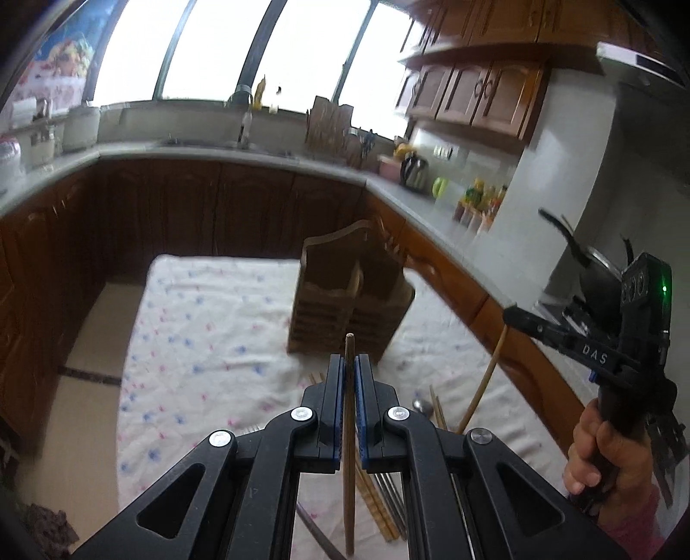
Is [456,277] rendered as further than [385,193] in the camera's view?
No

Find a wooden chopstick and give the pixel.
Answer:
(350, 496)

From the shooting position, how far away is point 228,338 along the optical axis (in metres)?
0.327

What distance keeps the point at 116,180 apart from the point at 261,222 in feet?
2.400

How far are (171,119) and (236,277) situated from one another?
1.439m

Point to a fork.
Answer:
(250, 429)

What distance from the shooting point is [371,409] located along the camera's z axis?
8.3 cm

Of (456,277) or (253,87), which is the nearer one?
(456,277)

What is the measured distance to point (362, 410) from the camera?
0.085 metres

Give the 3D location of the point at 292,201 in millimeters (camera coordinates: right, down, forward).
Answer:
(-213, -337, 1149)

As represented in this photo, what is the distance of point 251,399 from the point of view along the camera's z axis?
265 millimetres

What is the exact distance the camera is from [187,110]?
1178 mm

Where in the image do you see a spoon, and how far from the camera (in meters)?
[421, 405], 0.314 meters

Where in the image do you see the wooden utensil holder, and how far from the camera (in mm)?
(341, 302), 288 mm

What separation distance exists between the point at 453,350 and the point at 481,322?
0.516ft

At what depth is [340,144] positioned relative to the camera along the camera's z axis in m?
1.460

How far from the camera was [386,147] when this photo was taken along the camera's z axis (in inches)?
64.56

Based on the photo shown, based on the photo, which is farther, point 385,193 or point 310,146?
point 310,146

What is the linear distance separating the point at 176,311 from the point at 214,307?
5.7 centimetres

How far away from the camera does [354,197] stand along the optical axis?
3.972ft

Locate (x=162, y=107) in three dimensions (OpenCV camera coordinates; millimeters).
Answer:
(-1046, -1008, 1108)
